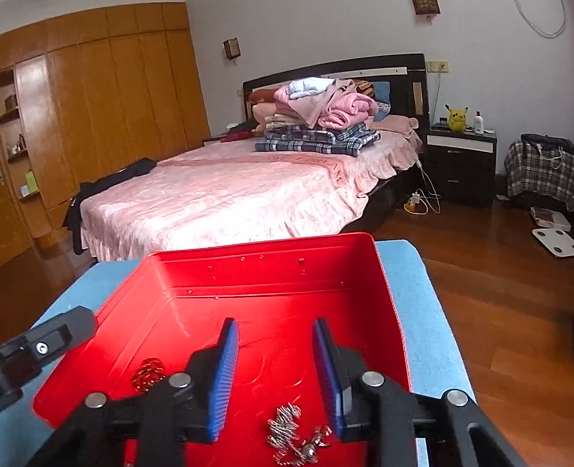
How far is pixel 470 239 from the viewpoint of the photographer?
126.1 cm

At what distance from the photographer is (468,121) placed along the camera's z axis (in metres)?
1.497

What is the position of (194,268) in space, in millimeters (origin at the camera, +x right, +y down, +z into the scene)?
(-103, 39, 307)

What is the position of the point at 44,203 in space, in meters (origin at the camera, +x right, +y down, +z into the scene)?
(-2.477, -0.365, 2.148)

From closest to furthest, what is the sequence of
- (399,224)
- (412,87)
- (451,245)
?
(451,245), (399,224), (412,87)

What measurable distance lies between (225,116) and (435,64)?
8.112 ft

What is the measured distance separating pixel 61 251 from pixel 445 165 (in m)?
3.457

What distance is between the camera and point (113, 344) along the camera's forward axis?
218 millimetres

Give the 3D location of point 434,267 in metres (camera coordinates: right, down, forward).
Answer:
(0.639, 0.138, 1.118)

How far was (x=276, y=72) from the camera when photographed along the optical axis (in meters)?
2.553

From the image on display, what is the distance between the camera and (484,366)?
630mm

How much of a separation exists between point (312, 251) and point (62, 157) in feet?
10.264

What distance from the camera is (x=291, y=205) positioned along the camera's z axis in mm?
924

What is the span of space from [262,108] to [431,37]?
1.393m

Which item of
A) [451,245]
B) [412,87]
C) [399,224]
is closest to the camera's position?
[451,245]

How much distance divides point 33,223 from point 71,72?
1.682 meters

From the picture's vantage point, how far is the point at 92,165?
2499 mm

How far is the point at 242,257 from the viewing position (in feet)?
0.962

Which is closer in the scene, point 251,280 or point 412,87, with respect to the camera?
point 251,280

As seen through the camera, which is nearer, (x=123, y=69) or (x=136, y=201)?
(x=136, y=201)

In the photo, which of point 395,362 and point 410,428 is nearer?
point 410,428

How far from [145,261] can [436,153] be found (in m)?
1.807

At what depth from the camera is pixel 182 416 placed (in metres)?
0.060
